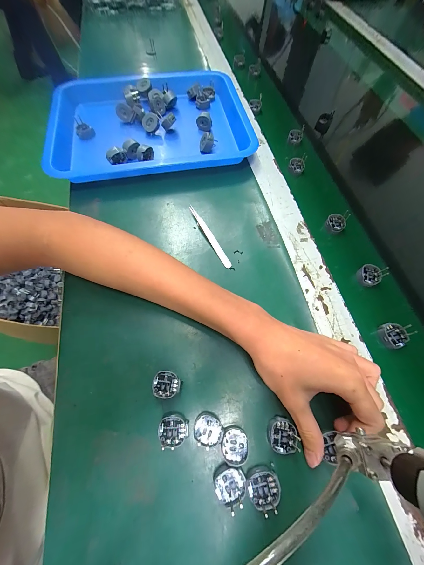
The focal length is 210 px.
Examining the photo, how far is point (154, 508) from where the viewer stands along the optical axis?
0.186 metres

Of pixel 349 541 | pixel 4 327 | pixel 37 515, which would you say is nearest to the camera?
pixel 349 541

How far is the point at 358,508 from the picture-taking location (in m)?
0.190

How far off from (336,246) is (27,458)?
0.544 metres

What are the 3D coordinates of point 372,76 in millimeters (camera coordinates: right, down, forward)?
(668, -859, 884)

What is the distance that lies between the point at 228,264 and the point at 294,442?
200 mm

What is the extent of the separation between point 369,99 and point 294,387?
4.315 feet

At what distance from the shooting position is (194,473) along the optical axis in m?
0.196

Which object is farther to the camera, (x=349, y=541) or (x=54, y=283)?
(x=54, y=283)

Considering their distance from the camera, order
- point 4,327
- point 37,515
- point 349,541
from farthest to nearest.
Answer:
point 4,327 > point 37,515 > point 349,541

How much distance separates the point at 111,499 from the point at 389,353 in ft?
1.201

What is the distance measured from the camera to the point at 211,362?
235 mm

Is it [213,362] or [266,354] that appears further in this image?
[213,362]

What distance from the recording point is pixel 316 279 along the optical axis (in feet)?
0.912

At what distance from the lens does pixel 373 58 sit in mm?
832

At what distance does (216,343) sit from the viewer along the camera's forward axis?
0.242 meters

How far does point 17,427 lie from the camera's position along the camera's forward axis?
0.994ft

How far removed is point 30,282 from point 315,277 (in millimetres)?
899

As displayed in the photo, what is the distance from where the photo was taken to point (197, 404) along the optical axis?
0.220 m

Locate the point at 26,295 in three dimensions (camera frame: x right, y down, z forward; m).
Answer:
(-0.650, 0.044, 0.745)

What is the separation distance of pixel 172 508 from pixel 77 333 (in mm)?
195

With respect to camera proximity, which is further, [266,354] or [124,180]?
[124,180]

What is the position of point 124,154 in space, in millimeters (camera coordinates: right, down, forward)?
(-143, -208, 347)
